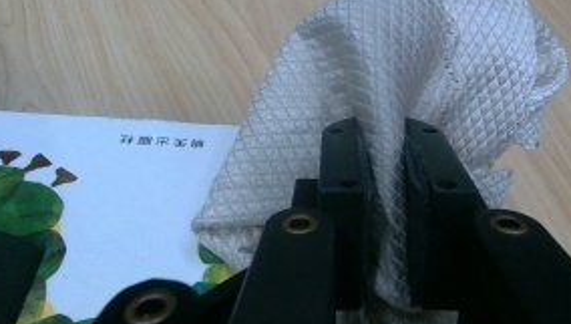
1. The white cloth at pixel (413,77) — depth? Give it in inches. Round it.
4 in
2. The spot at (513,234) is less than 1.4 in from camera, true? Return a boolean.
false
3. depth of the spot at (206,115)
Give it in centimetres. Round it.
25 cm
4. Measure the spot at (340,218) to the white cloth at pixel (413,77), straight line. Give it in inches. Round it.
2 in
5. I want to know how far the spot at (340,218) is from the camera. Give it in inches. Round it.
3 in
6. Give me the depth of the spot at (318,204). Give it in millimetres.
76 mm
